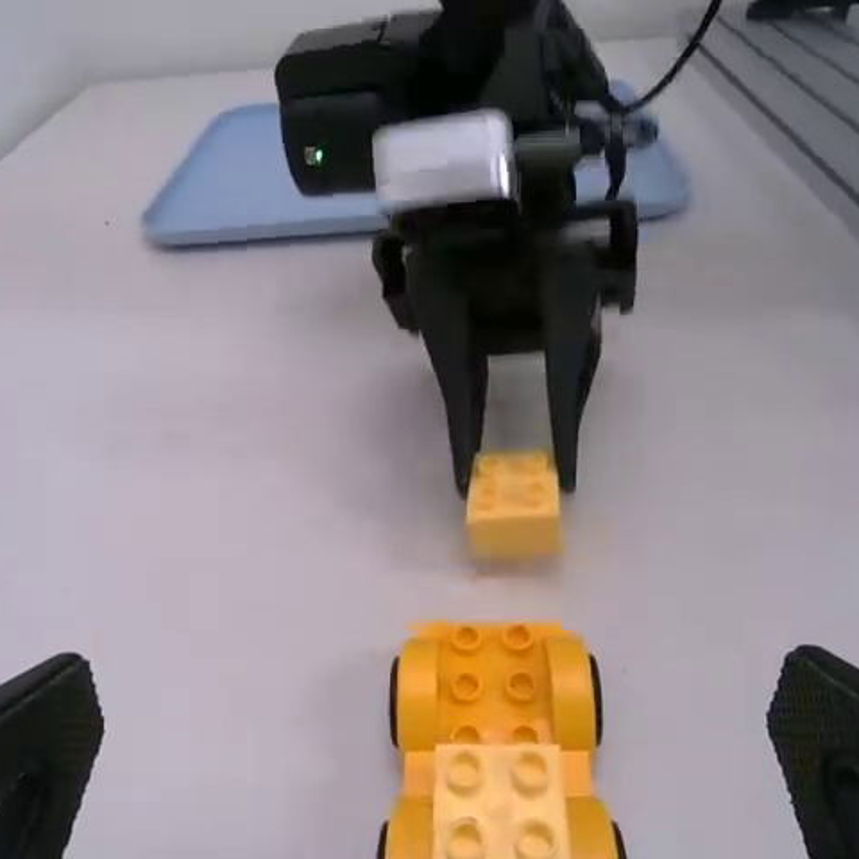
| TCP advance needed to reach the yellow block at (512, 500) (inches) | 5.5 |
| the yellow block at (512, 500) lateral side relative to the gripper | right |
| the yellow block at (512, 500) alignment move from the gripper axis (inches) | 1.1 to the right, 2.2 down |
